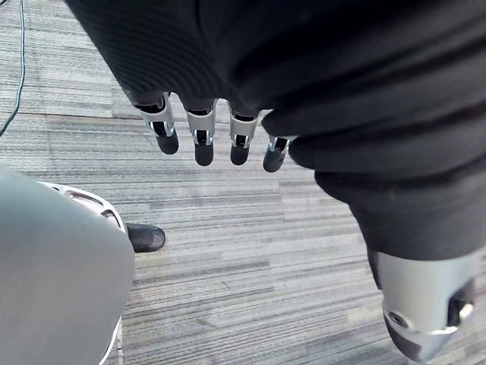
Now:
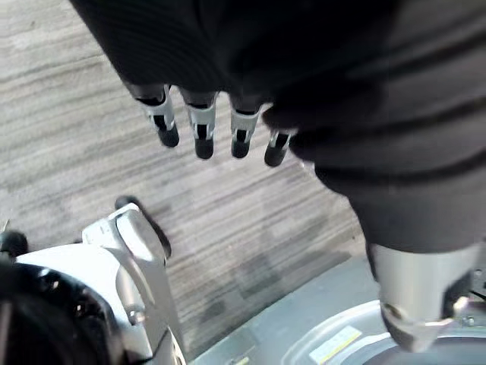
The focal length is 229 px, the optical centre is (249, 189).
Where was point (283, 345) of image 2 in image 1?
out of view
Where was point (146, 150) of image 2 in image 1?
[243, 239]
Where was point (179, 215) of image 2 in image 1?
[285, 293]
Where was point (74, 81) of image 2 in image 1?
[178, 194]
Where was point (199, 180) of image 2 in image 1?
[291, 256]
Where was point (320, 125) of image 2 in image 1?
on the gripper
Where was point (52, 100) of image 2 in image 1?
[162, 212]
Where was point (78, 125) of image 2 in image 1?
[186, 228]
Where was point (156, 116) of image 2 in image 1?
on the gripper
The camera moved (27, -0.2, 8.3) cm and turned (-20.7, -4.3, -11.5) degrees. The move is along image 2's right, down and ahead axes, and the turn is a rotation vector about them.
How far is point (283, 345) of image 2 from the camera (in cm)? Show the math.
In image 1: out of view, so can't triangulate
Estimated depth ≈ 44.2 cm
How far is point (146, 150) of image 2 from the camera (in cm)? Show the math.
In image 1: (243, 239)
Lens distortion: small
Corrected for the turn = (243, 239) rotated by (20.7, 4.3, 11.5) degrees = (259, 155)
Disparity in x = 259 - 146 = 113 px
Pixels from centre = 259 - 249 = 10 px
Depth = (focal length * move right - pixels from centre * move ahead) / disparity = (229 * 27 - 10 * 8.3) / 113 = (6183 - 83) / 113 = 6100 / 113 = 54.0 cm
